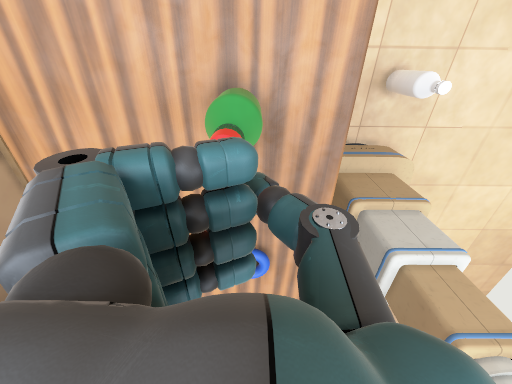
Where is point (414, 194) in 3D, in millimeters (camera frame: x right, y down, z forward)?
(673, 11, 917)

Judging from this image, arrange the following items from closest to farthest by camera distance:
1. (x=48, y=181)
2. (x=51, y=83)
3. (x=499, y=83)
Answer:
(x=48, y=181) < (x=51, y=83) < (x=499, y=83)

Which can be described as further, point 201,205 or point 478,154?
point 478,154

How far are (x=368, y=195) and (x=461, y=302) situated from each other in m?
0.439

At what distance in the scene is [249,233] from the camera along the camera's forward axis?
5.44 inches

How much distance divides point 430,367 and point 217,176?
9.1 centimetres

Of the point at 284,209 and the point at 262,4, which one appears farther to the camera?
the point at 262,4

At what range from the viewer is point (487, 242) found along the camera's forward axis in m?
1.619

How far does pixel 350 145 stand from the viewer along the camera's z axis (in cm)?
120.0

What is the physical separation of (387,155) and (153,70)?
1102 mm

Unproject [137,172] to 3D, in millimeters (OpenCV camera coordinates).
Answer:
(-48, -8, 88)

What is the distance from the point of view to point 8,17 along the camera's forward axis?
287 millimetres

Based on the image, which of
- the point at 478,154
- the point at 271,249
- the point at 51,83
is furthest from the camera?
the point at 478,154

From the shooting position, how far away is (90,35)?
0.297 metres

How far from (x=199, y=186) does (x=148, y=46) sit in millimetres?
308

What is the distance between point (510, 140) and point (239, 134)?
1781 millimetres

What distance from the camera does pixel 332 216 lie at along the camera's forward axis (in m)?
0.117

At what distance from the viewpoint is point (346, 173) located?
1.088 meters

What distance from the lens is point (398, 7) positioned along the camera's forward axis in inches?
36.11

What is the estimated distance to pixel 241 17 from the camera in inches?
11.33

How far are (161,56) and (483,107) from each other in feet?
5.157

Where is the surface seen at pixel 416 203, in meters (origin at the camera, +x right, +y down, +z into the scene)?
(0.643, 0.046, 0.866)
